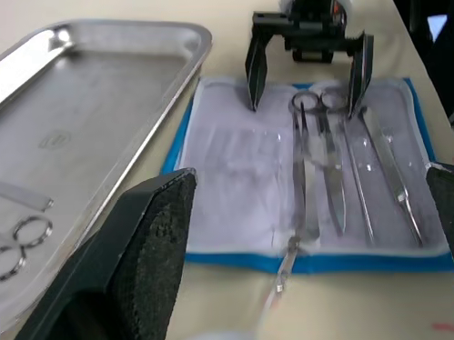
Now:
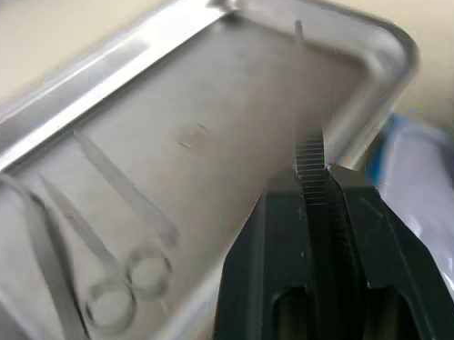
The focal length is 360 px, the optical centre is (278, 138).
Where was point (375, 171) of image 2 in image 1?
[189, 113]
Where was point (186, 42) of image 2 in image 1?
[33, 79]
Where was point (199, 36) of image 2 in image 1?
[45, 72]
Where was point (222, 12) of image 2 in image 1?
[60, 50]
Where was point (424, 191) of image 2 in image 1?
[224, 114]
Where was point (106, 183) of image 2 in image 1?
out of view
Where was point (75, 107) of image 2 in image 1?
out of view
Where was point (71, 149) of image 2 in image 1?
out of view
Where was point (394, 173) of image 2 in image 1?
[203, 111]
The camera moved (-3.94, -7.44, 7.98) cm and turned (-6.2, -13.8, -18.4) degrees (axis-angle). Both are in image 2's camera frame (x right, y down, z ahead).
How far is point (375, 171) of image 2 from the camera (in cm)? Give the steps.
In image 1: (189, 113)
Lens distortion: small
Corrected for the turn = (189, 113) rotated by (6.2, 13.8, 18.4) degrees = (294, 62)
Parallax in y = 62 - 171 = -109 px
Pixels from centre = 62 - 138 = -76 px
Depth = (focal length * move down - pixels from centre * move ahead) / parallax = (360 * (-7.44) - (-76) * 7.98) / (-109) = (-2678.4 - (-606.48)) / (-109) = -2071.92 / (-109) = 19.0 cm
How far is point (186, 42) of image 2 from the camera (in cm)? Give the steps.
In image 1: (33, 79)
Lens distortion: small
Corrected for the turn = (33, 79) rotated by (6.2, 13.8, 18.4) degrees = (170, -8)
Parallax in y = -8 - 42 = -50 px
Pixels from centre = -8 - 138 = -146 px
Depth = (focal length * move down - pixels from centre * move ahead) / parallax = (360 * (-7.44) - (-146) * 7.98) / (-50) = (-2678.4 - (-1165.08)) / (-50) = -1513.32 / (-50) = 30.3 cm
